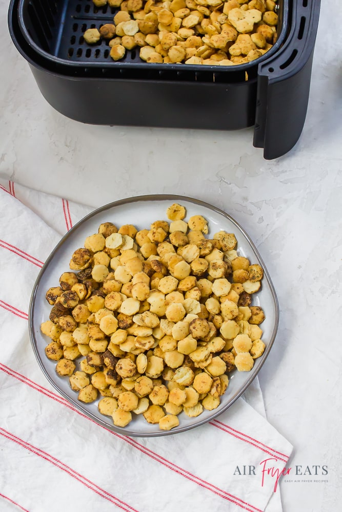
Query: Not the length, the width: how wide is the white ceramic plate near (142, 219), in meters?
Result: 0.213 m
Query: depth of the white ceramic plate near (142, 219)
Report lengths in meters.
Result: 0.794 m
